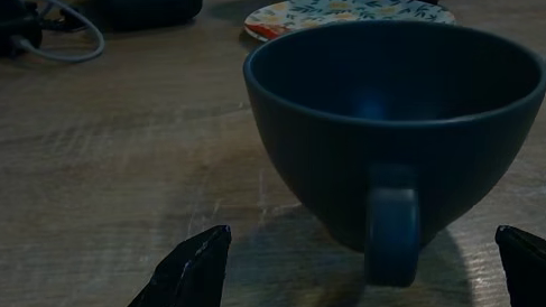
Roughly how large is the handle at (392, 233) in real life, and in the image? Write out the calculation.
True size: about 2.3 cm
Opposite edges: (389, 285), (396, 187)
Size in pixels = sqrt((396 - 389)^2 + (285 - 187)^2) = 98 px
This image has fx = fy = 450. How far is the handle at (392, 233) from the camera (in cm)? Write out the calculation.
Distance = focal length * true size / size in pixels = 450 * 2.3 / 98 = 10.6 cm
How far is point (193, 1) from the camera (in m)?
0.449
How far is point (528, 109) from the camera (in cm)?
12.3
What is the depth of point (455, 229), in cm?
18.3
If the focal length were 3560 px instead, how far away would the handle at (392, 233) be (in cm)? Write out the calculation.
Distance = focal length * true size / size in pixels = 3560 * 2.3 / 98 = 83.6 cm
